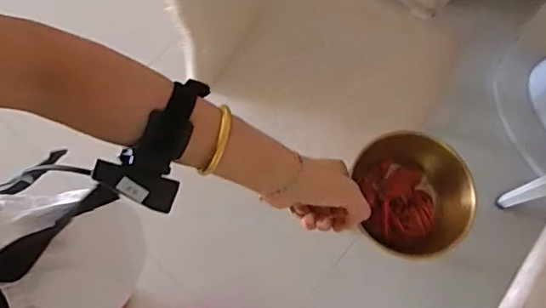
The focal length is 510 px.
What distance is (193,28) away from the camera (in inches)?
34.88

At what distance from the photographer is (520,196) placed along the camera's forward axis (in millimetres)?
1388

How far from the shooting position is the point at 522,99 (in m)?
1.579

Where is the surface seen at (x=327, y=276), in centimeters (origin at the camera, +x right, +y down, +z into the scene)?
(16.5, 37.5, 156.3)

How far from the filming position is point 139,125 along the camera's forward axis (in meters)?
0.402

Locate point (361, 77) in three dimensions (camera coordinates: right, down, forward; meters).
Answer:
(0.183, -0.158, 1.066)

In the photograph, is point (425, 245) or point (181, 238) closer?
point (425, 245)

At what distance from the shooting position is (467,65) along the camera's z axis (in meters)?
1.676

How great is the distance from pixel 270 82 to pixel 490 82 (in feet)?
2.997

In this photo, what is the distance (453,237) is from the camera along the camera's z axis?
20.83 inches

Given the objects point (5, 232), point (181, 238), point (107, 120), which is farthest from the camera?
point (181, 238)

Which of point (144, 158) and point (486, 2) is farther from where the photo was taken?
point (486, 2)

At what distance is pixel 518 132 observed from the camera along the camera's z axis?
5.215ft

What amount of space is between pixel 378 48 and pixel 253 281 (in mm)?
817

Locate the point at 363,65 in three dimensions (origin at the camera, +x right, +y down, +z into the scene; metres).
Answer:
(0.191, -0.185, 1.078)

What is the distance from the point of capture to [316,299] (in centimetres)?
156.0

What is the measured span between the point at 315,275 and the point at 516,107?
81.3 centimetres

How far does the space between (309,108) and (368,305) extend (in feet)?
2.456

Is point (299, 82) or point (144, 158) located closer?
point (144, 158)

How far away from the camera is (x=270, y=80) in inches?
41.79

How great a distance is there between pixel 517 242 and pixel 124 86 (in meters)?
1.335

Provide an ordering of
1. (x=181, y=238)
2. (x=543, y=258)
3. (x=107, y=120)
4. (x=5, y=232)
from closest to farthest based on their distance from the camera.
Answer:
(x=107, y=120) < (x=5, y=232) < (x=543, y=258) < (x=181, y=238)

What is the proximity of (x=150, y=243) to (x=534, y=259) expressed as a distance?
39.21 inches
